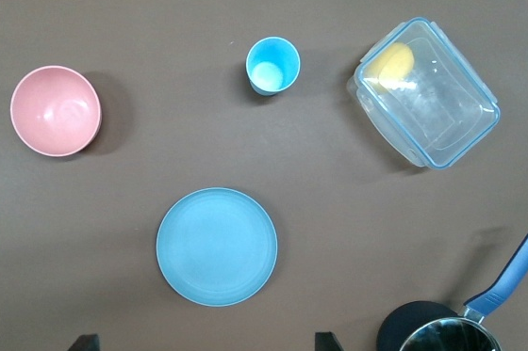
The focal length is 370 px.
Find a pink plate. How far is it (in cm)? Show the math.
Location: (56, 109)
Opposite edges: (10, 111), (100, 111)
Apparent size = 100 − 10 = 90 px
Actual size ≈ 13.1 cm
Depth = focal length × actual size / apparent size = 370 × 13.1 / 90 = 53.9 cm
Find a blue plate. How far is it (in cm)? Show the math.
Location: (217, 237)
Opposite edges: (156, 247), (276, 247)
Apparent size = 276 − 156 = 120 px
Actual size ≈ 20.2 cm
Depth = focal length × actual size / apparent size = 370 × 20.2 / 120 = 62.3 cm
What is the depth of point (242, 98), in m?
0.60
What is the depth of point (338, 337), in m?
0.64
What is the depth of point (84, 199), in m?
0.62
